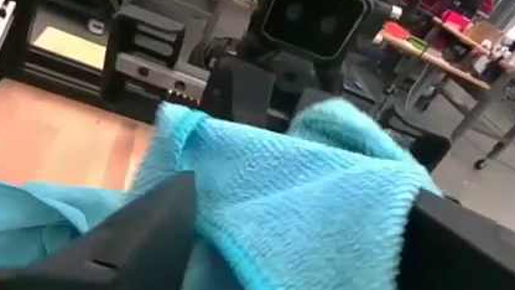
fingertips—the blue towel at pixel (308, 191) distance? ~1.6 centimeters.
